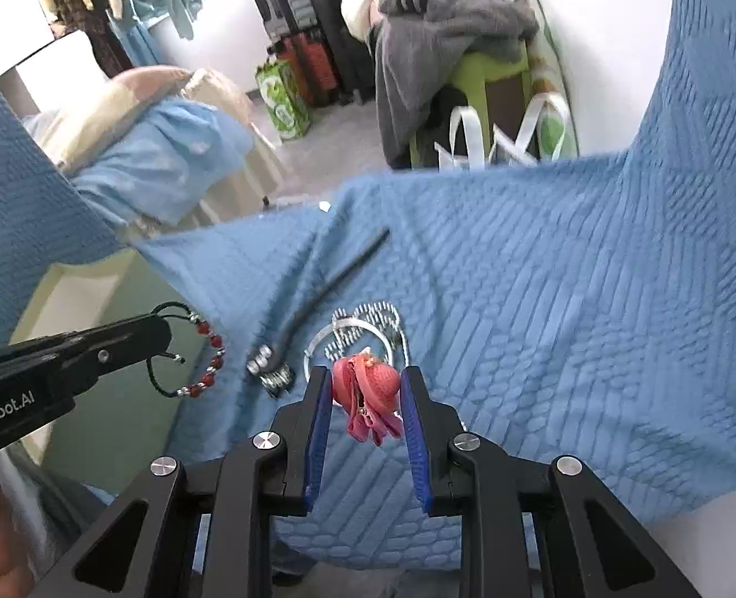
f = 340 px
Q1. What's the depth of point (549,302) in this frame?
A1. 23.4 centimeters

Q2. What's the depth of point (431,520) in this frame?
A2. 17.0 centimeters

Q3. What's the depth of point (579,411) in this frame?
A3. 18.4 centimeters

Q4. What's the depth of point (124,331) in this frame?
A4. 12.1 centimeters

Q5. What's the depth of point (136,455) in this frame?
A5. 20.0 centimeters

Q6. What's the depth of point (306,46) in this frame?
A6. 124.6 centimeters

